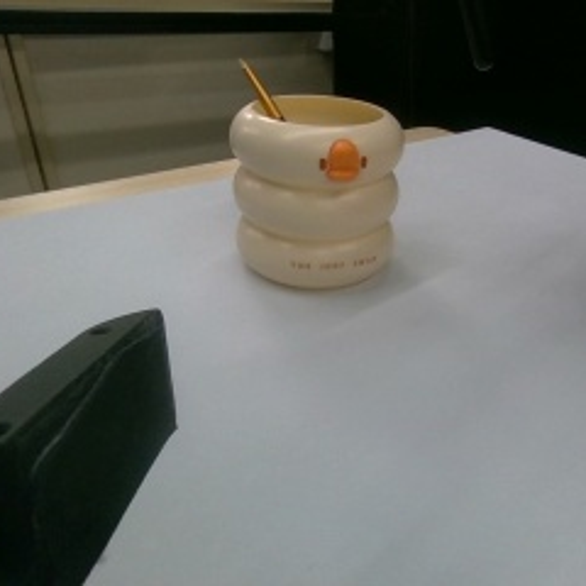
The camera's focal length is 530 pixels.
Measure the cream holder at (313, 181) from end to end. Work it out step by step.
True size ≈ 9.5 cm
Endpoints: (235, 191), (396, 191)
Apparent size = 396 − 235 = 161 px
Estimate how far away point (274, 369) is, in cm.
25.9
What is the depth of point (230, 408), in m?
0.235
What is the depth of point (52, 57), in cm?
128.6
